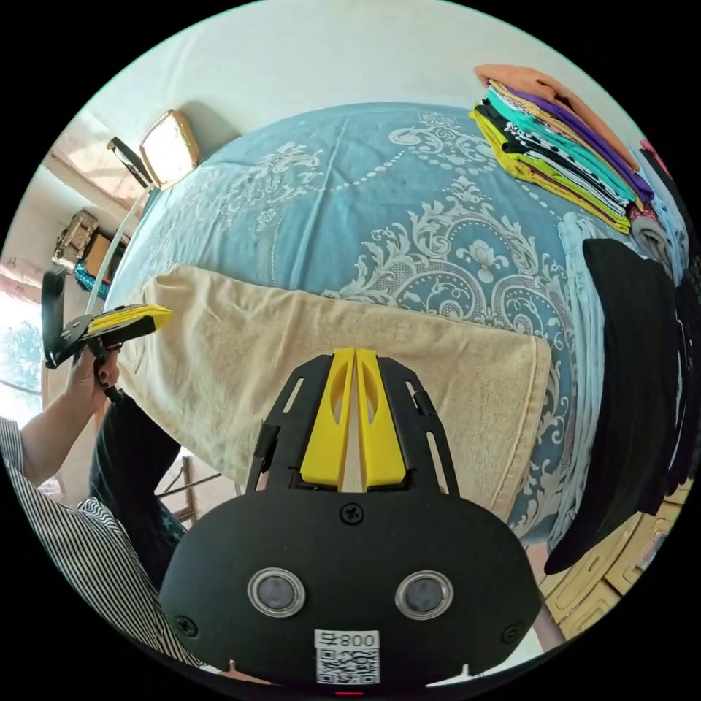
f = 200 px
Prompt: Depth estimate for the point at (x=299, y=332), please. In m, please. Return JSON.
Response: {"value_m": 0.207}

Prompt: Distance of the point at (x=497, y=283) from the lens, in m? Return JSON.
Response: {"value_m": 0.175}

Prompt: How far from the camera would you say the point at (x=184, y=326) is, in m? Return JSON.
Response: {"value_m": 0.249}

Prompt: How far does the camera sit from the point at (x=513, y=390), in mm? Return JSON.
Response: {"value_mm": 154}

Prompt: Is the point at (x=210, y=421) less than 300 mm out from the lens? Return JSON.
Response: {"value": true}

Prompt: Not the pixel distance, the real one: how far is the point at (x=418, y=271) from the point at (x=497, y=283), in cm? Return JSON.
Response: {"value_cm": 8.8}

